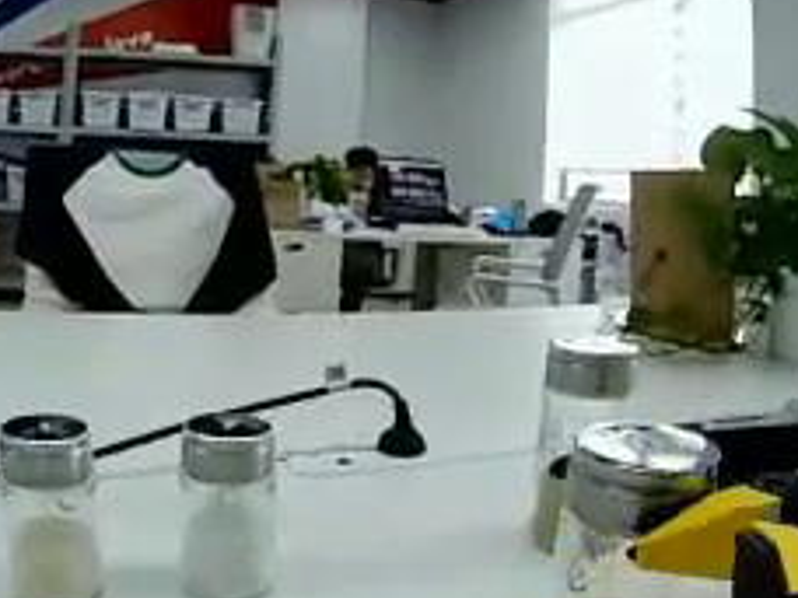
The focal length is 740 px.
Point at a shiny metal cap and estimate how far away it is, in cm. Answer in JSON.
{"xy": [225, 445], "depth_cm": 31.5}
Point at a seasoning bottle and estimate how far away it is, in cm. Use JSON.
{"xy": [47, 463], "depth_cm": 28.7}
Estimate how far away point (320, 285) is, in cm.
283.6
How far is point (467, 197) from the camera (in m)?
5.165
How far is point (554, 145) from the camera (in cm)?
418.5
